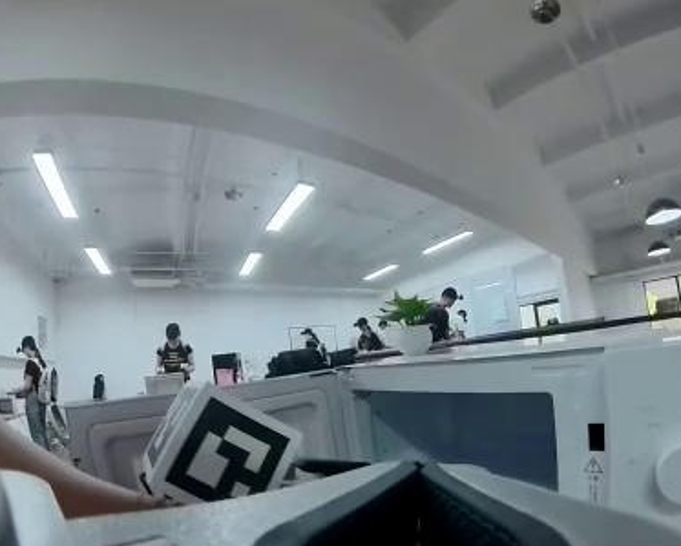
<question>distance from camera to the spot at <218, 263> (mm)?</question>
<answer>5864</answer>
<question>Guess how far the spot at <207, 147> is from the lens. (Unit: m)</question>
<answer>3.093</answer>
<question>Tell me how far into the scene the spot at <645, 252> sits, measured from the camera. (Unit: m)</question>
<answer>3.154</answer>
